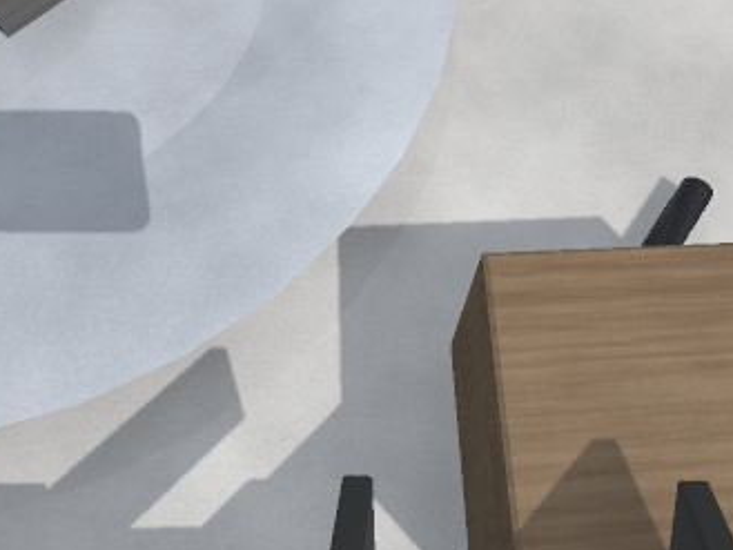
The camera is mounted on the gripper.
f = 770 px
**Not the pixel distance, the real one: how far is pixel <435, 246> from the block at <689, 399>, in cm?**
8.0 centimeters

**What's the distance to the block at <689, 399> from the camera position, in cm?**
11.2 centimeters

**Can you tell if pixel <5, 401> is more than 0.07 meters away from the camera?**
Yep

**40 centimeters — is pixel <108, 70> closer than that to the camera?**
Yep

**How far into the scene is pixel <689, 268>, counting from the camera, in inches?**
4.7 inches

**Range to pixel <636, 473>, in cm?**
10.9 centimeters

